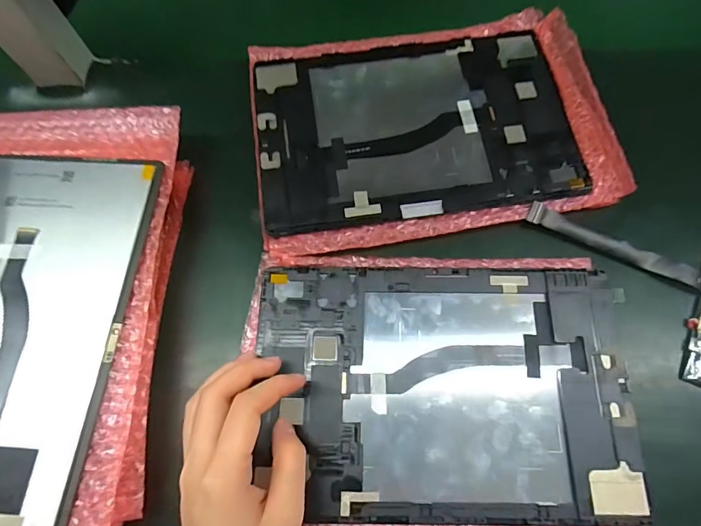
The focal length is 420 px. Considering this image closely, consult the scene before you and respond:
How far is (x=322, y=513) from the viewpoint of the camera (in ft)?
0.841

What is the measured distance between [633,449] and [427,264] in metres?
0.176

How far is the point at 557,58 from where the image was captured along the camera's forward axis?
356 mm

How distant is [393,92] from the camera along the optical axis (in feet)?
1.155

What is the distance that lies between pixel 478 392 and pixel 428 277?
0.280ft

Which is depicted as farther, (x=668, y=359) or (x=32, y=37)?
(x=32, y=37)

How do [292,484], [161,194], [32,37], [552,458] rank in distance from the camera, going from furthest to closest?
1. [32,37]
2. [161,194]
3. [552,458]
4. [292,484]

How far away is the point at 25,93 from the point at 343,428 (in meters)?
0.396

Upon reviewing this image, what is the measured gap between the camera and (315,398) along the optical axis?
0.921 ft

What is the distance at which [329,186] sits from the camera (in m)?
0.325

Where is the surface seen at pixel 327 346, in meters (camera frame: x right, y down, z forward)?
(-0.016, 0.057, 0.292)

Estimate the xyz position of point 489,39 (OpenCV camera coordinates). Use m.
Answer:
(0.121, -0.195, 0.365)

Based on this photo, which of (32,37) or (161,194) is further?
(32,37)

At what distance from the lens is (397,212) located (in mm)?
314

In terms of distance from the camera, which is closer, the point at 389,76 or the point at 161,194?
the point at 161,194

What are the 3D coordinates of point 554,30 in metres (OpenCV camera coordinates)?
(0.179, -0.203, 0.364)

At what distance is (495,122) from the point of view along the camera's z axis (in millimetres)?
338

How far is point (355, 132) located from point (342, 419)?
218mm

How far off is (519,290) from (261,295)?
0.185 metres

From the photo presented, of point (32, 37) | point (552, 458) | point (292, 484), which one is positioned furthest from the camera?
point (32, 37)

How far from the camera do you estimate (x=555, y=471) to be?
0.262 meters

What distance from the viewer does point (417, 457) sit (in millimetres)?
269

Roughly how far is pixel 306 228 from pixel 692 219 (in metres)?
0.304
